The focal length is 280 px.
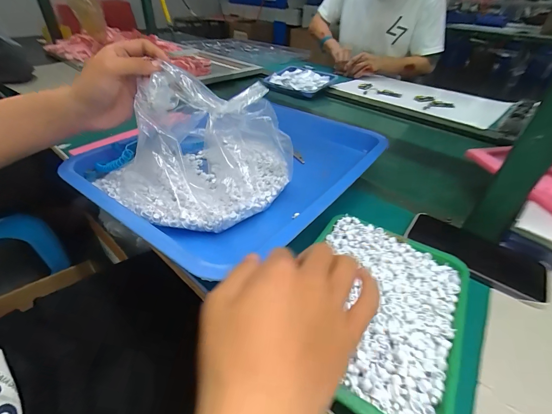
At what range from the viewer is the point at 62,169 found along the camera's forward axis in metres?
0.372

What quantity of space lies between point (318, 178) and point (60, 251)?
3.188 feet

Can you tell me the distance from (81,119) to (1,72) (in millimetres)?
729

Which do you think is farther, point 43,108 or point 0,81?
point 0,81

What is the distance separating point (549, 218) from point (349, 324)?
0.357 metres

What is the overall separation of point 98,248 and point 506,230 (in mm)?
1142

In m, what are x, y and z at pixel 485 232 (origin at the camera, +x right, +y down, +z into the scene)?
(0.288, 0.035, 0.389)

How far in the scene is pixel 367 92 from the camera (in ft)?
3.115

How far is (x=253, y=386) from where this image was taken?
14.5cm

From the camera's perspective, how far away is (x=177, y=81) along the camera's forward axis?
346 mm

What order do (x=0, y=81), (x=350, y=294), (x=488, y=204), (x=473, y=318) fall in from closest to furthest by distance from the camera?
(x=350, y=294)
(x=473, y=318)
(x=488, y=204)
(x=0, y=81)

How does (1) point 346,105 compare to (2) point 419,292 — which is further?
(1) point 346,105

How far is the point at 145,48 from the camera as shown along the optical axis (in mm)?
350

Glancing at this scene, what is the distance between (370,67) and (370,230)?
974mm

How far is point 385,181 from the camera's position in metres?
0.528

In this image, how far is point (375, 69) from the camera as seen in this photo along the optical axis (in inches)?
43.76

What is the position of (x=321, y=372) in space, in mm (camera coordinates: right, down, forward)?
(25, 90, 153)

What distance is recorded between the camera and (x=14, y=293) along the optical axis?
2.976 ft

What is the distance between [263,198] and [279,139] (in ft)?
0.276

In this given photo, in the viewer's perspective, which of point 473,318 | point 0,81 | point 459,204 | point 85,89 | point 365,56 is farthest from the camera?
point 365,56

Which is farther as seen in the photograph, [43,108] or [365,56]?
[365,56]

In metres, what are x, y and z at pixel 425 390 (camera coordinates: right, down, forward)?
(0.119, 0.146, 0.226)

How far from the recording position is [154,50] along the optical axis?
0.348m
